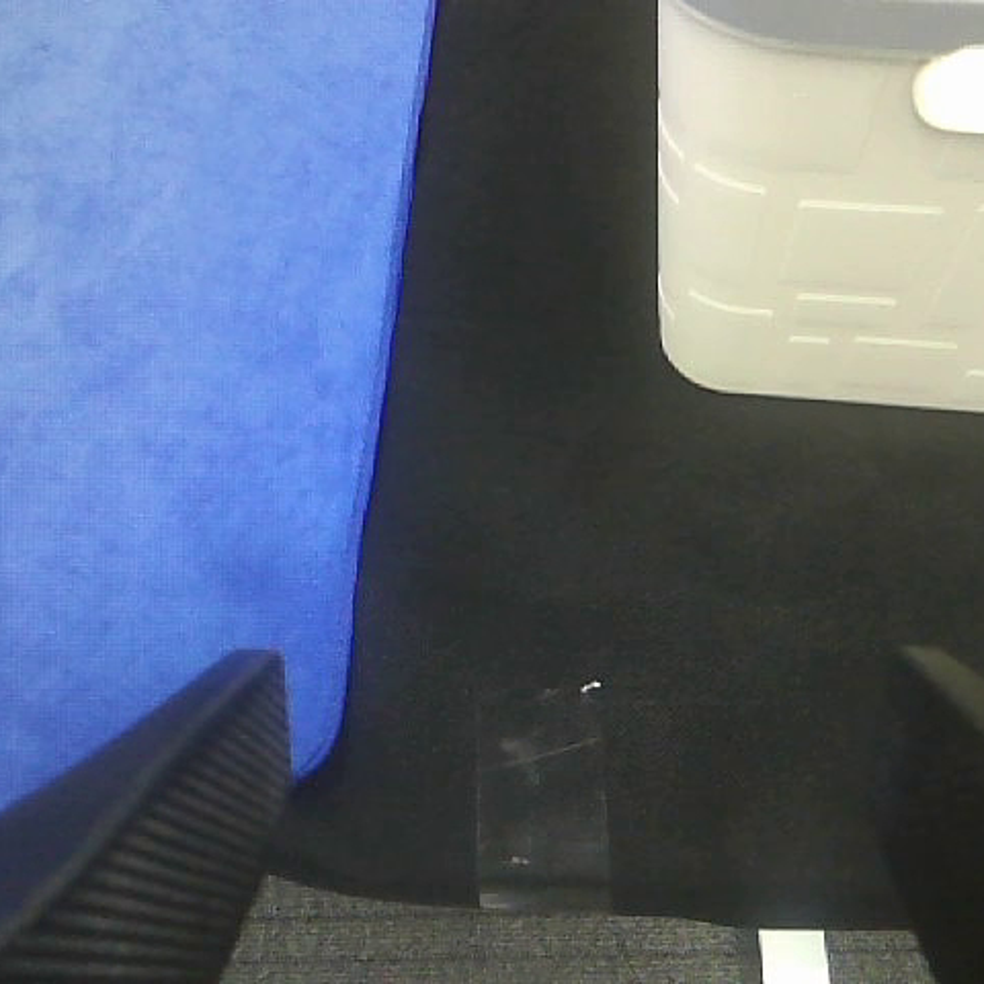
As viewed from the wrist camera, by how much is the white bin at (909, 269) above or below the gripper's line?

up 0.1 inches

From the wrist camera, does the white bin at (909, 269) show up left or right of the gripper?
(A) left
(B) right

B

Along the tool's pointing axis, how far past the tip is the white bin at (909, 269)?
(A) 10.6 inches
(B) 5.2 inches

A

